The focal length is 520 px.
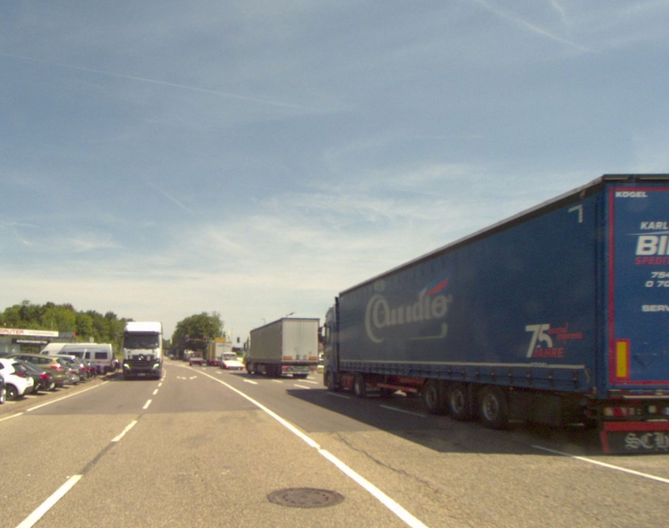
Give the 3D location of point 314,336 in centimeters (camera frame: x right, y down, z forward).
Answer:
(-155, 476, 3460)

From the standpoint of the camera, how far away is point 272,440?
9.28 metres

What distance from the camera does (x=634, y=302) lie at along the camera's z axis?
8.00 meters

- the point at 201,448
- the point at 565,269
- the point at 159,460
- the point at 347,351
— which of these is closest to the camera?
the point at 159,460

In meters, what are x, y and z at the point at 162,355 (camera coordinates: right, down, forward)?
(-11.20, 5.71, 32.07)

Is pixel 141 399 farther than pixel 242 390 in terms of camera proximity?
No

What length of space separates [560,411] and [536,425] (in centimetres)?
87

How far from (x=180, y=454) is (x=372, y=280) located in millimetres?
10784

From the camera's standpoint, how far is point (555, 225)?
9620 mm

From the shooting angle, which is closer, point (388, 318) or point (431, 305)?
point (431, 305)

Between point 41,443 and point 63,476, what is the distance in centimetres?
314

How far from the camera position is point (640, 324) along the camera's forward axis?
26.0 feet

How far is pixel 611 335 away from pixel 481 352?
3341 mm

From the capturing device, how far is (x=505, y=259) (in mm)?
10896

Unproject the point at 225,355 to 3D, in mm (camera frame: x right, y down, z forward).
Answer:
(-14834, 12107, 68754)

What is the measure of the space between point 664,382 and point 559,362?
152 centimetres

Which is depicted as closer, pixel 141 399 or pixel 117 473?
pixel 117 473

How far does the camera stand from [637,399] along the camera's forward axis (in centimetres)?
791

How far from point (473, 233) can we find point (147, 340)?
27.3 meters

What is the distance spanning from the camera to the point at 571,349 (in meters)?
9.08

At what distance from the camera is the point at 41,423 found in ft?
38.6

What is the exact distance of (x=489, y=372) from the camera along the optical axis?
439 inches

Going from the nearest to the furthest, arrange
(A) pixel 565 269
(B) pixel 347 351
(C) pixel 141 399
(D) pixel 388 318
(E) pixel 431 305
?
(A) pixel 565 269 → (E) pixel 431 305 → (D) pixel 388 318 → (C) pixel 141 399 → (B) pixel 347 351
